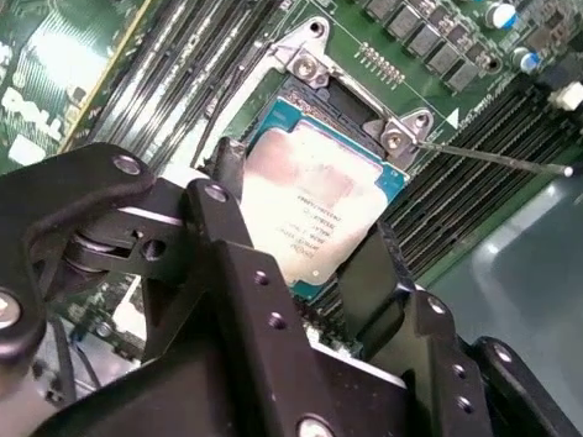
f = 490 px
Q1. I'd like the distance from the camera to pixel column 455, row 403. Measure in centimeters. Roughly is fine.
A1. It's about 9 centimeters away.

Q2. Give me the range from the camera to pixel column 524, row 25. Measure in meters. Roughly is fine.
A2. Depth: 0.19 meters.

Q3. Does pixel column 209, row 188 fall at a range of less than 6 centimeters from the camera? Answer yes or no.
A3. No

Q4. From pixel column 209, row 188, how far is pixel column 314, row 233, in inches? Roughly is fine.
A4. 2 inches

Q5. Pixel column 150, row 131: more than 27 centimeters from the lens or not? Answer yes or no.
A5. No

